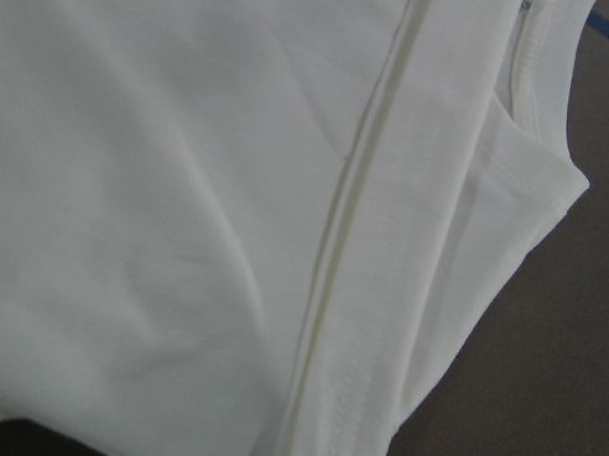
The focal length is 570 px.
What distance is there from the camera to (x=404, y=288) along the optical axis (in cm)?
19.5

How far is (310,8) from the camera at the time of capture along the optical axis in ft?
0.736

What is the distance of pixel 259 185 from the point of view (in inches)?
7.77

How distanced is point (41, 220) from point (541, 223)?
18.3 cm

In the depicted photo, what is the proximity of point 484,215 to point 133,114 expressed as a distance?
136mm

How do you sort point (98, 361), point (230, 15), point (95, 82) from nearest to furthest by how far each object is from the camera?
point (98, 361)
point (95, 82)
point (230, 15)

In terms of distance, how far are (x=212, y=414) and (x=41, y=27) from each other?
136 mm

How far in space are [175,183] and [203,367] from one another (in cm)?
5.9

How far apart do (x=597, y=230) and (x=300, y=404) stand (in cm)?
15.5

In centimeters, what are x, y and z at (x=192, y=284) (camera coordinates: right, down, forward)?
(-3.5, 1.8, 18.0)

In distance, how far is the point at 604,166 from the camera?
25.9cm

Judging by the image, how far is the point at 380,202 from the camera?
207 millimetres

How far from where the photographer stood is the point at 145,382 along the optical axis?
6.65 inches

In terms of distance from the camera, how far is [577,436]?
0.710 ft

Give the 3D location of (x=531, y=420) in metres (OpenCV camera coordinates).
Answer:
(0.082, 0.070, 0.211)

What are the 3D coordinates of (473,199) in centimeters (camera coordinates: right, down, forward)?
(6.6, -1.1, 22.4)

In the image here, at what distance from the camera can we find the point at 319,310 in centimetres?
18.7

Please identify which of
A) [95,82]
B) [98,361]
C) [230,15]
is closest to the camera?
[98,361]

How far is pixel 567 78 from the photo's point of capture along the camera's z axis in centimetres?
26.0

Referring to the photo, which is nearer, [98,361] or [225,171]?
[98,361]

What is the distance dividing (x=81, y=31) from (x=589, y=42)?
231 mm

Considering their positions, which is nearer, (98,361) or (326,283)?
(98,361)

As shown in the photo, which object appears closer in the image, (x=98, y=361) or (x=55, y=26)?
(x=98, y=361)
